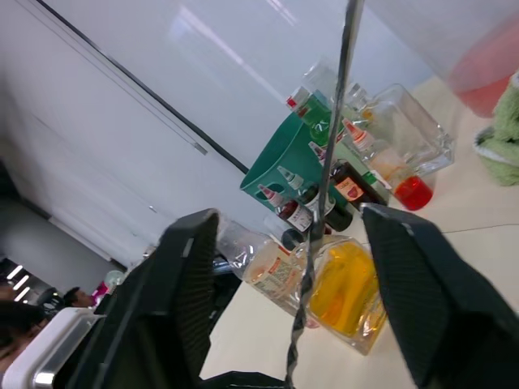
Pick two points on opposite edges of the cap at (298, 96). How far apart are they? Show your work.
Real size ≈ 4.0 cm
Opposite edges: (289, 106), (306, 89)
Apparent size = √((306 − 289)² + (106 − 89)²) = 24 px
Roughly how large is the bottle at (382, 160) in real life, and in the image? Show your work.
Real size ≈ 14.6 cm
Opposite edges: (346, 122), (424, 205)
Apparent size = √((424 − 346)² + (205 − 122)²) = 114 px
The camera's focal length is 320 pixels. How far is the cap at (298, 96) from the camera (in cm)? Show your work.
Depth = focal length × real size ÷ apparent size = 320 × 4.0 ÷ 24 = 53.3 cm
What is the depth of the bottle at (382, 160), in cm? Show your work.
Depth = focal length × real size ÷ apparent size = 320 × 14.6 ÷ 114 = 41.0 cm
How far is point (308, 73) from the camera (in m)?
0.53
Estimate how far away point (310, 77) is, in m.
0.53
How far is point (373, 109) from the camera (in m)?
0.41
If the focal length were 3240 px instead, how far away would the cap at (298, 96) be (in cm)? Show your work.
Depth = focal length × real size ÷ apparent size = 3240 × 4.0 ÷ 24 = 540.0 cm
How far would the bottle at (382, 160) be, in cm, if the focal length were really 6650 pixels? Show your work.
Depth = focal length × real size ÷ apparent size = 6650 × 14.6 ÷ 114 = 851.7 cm
